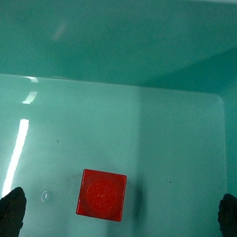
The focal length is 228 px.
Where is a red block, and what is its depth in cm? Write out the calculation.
Pixel: (101, 194)
Endpoints: (98, 218), (106, 172)
Size in pixels = √((106 - 98)² + (218 - 172)²) = 47 px
Real size ≈ 2.8 cm
Depth = focal length · real size / size in pixels = 228 · 2.8 / 47 = 13.6 cm
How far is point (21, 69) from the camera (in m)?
0.203
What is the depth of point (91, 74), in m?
0.198
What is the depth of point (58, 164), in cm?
19.6
